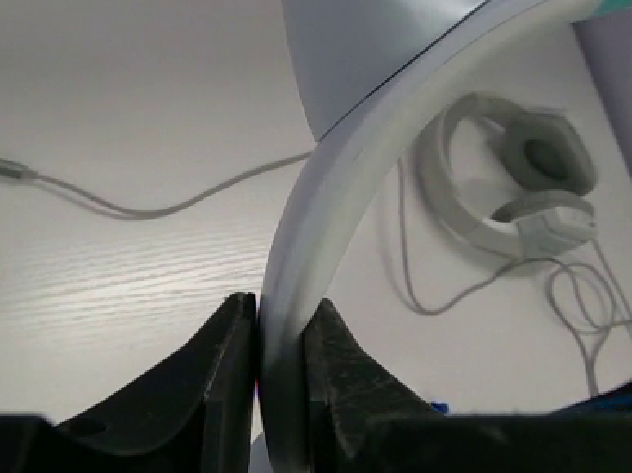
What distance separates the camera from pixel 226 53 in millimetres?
612

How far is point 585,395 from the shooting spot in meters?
0.703

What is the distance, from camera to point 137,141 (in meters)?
0.536

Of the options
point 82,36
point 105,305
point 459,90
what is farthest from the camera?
point 82,36

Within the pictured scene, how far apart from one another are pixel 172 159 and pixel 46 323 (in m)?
0.174

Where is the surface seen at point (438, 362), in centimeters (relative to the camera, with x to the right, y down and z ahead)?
(11.8, 12.2, 61.9)

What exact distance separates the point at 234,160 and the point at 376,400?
50.8 cm

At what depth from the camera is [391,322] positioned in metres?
0.607

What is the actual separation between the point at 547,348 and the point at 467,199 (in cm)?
18.3

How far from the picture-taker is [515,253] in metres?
0.668

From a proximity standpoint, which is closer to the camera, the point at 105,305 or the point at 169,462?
the point at 169,462

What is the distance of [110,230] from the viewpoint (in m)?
0.501

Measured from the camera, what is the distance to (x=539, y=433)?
0.109ft

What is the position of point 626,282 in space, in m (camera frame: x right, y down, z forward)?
(0.386, 0.058, 0.797)

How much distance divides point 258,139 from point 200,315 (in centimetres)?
18.0

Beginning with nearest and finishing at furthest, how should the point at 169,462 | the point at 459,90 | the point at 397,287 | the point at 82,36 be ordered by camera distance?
the point at 169,462
the point at 459,90
the point at 82,36
the point at 397,287

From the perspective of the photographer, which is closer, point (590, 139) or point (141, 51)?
point (141, 51)

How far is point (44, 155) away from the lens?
49.4 cm

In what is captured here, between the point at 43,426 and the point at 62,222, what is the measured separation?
48.0 cm

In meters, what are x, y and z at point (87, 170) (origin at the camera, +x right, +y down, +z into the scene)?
(-0.183, -0.053, 0.507)

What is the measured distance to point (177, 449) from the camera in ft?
0.205

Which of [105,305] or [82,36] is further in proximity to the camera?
[82,36]

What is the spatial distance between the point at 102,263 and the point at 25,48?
0.623ft
